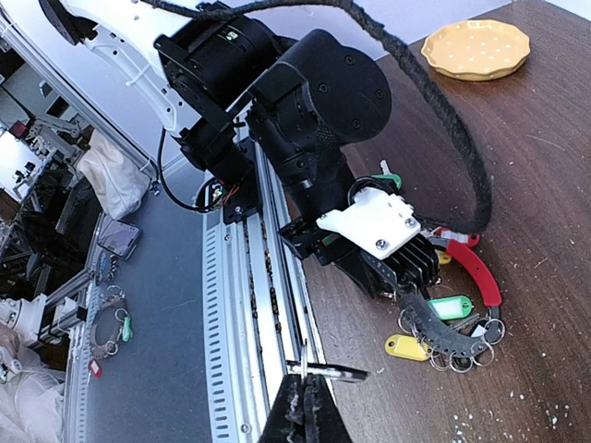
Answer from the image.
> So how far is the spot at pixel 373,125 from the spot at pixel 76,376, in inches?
About 28.0 in, straight-line.
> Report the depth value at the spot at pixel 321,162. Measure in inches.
Roughly 8.7 in from the viewpoint.
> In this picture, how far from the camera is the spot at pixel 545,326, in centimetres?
21.1 cm from the camera.
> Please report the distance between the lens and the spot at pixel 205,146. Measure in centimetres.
Depth: 43.6 cm.
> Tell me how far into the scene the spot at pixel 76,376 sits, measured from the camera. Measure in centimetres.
Looks like 48.5 cm.
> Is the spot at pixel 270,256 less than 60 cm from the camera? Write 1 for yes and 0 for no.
1
